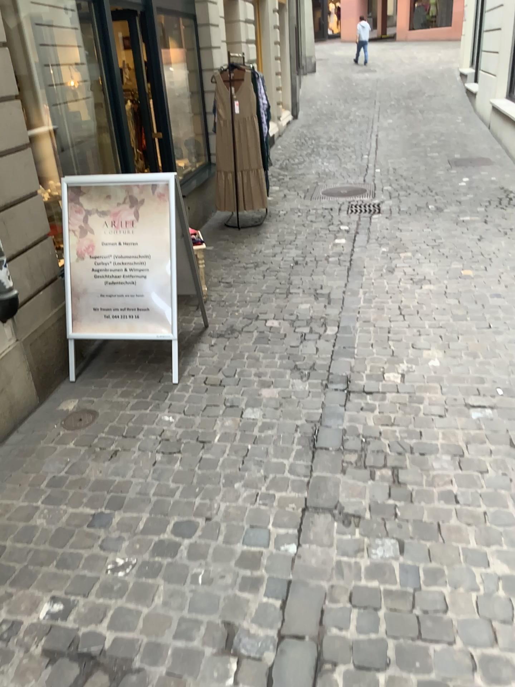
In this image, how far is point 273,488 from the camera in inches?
92.5

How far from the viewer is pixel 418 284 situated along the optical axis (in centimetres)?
435

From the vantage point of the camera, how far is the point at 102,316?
10.7 feet

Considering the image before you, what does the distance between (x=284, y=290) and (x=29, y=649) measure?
3.15 meters

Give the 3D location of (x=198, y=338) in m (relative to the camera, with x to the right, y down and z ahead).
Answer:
(-0.38, 0.01, 3.75)

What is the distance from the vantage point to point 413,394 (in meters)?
2.96

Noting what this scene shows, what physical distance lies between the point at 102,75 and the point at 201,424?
3.06m

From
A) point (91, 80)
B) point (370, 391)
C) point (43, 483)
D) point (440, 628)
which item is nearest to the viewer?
point (440, 628)

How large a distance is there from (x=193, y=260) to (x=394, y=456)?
1996 millimetres

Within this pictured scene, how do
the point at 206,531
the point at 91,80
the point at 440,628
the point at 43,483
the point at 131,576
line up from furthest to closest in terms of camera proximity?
the point at 91,80
the point at 43,483
the point at 206,531
the point at 131,576
the point at 440,628

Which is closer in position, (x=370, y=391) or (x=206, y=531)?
(x=206, y=531)

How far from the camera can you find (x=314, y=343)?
359 cm

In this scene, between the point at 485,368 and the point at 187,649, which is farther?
the point at 485,368

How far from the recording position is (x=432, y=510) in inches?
85.9

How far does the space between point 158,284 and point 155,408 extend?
0.69m

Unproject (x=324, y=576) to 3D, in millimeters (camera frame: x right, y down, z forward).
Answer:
(230, 812, 1922)

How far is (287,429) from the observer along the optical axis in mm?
2752

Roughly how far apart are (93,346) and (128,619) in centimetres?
197

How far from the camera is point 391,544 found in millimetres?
2033

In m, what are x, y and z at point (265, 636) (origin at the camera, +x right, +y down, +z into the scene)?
(0.03, 0.92, 1.74)

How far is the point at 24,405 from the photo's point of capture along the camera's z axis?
2.96m

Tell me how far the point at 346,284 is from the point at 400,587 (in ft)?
9.39

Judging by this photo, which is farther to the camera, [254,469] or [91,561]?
[254,469]
